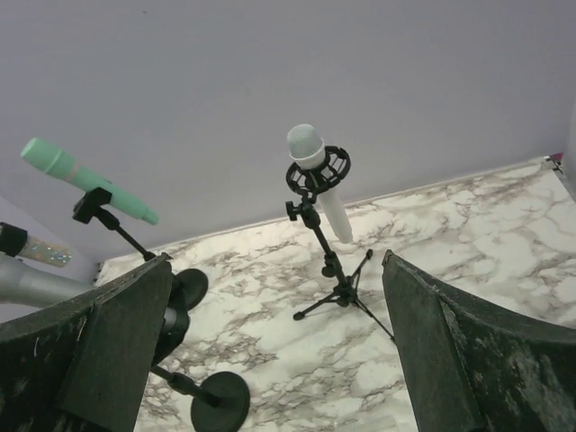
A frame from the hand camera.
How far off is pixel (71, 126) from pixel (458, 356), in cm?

78.8 centimetres

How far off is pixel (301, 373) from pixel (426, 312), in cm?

54.9 centimetres

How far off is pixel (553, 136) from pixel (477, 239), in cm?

26.2 centimetres

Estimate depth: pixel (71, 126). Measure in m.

0.682 metres

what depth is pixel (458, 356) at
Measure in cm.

8.4 centimetres

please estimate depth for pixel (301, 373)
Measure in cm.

59.8 centimetres

